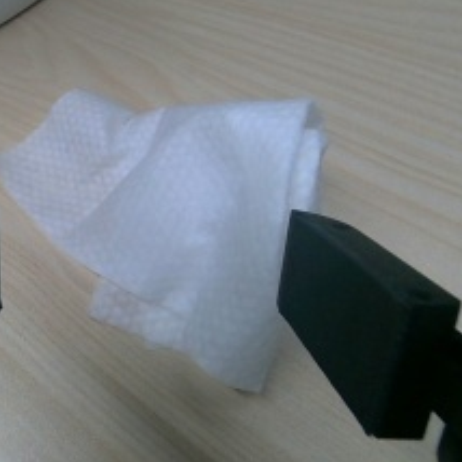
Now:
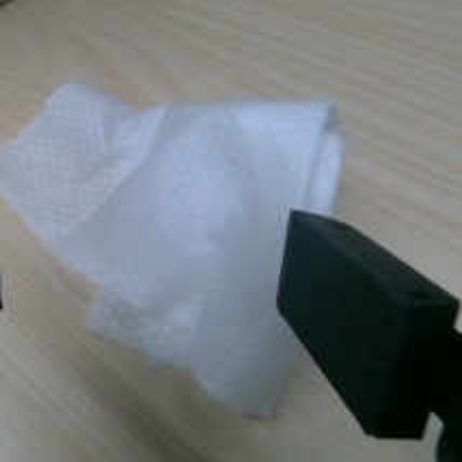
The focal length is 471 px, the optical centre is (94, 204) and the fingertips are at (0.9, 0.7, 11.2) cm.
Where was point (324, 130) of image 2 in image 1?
[305, 126]
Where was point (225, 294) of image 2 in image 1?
[217, 279]
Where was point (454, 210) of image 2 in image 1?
[437, 202]
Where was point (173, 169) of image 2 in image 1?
[168, 166]
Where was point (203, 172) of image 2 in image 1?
[196, 168]
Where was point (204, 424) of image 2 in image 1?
[199, 402]
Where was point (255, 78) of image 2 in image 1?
[248, 83]
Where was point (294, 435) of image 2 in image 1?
[284, 411]
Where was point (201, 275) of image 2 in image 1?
[195, 263]
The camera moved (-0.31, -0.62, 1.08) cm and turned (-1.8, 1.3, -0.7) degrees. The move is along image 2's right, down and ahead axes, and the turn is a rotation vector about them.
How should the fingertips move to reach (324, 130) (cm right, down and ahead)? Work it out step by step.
Match in image 1: (305, 126)
Lens distortion: small
Corrected for the turn = (305, 126) rotated by (1.8, -1.3, 0.7) degrees = (294, 114)
Parallax in x = 294 − 324 = -30 px
Pixels from centre = 294 − 94 = 200 px
Depth = (focal length × move right − pixels from centre × move ahead) / parallax = (471 × (-0.31) − 200 × 1.08) / (-30) = (-146.01 − 216) / (-30) = -362.01 / (-30) = 12.1 cm
Right of the camera = (x − centre x) × depth / focal length = (324 − 94) × 12.1 / 471 = 5.9 cm
Down from the camera = (y − centre y) × depth / focal length = (130 − 204) × 12.1 / 471 = -1.9 cm
Offset = (right, down, depth) − fingertips = (5.9, -1.9, 12.1) − (0.9, 0.7, 11.2) = (5.0, -2.6, 0.9) cm
Would closing now pinch that exact spot? no
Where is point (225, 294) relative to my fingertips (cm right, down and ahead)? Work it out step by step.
Match in image 1: (217, 279)
Lens distortion: small
Corrected for the turn = (217, 279) rotated by (1.8, -1.3, 0.7) degrees = (204, 265)
Parallax in y = 265 − 294 = -29 px
Pixels from centre = 265 − 204 = 61 px
Depth = (focal length × move down − pixels from centre × move ahead) / parallax = (471 × (-0.62) − 61 × 1.08) / (-29) = (-292.02 − 65.88) / (-29) = -357.9 / (-29) = 12.3 cm
Right of the camera = (x − centre x) × depth / focal length = (225 − 94) × 12.3 / 471 = 3.4 cm
Down from the camera = (y − centre y) × depth / focal length = (294 − 204) × 12.3 / 471 = 2.4 cm
Offset = (right, down, depth) − fingertips = (3.4, 2.4, 12.3) − (0.9, 0.7, 11.2) = (2.5, 1.7, 1.1) cm
Would closing now pinch that exact spot? no
